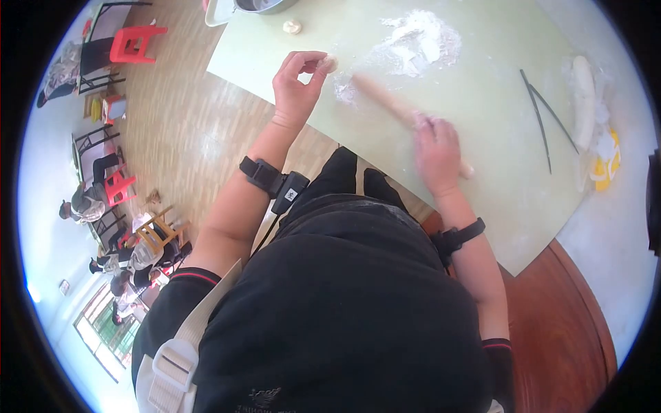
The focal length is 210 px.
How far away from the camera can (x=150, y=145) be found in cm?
125.7

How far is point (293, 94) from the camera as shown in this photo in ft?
0.82

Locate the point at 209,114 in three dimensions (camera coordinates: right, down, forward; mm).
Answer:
(-862, -577, 1094)

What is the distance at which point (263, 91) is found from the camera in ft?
1.16

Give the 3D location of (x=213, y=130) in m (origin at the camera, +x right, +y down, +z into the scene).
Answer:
(-0.833, -0.473, 1.138)

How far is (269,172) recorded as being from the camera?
289 millimetres

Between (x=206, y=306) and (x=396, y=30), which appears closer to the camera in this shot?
(x=206, y=306)

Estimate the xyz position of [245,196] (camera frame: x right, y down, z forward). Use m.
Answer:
(-0.133, -0.008, 0.273)

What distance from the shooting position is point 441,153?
0.30 metres

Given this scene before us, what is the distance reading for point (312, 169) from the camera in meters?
1.20

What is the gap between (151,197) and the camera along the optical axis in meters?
1.39

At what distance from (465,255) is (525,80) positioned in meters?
0.38

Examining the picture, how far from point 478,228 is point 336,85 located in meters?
0.35

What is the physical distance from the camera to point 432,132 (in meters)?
0.30

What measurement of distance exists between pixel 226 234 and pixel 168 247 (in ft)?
5.28

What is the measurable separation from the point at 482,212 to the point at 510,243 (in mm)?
159

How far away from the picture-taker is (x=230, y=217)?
265mm

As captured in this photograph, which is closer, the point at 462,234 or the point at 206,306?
the point at 206,306

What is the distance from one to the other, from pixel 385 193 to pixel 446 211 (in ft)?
2.10

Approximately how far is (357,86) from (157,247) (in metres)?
1.81

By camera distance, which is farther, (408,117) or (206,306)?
(408,117)
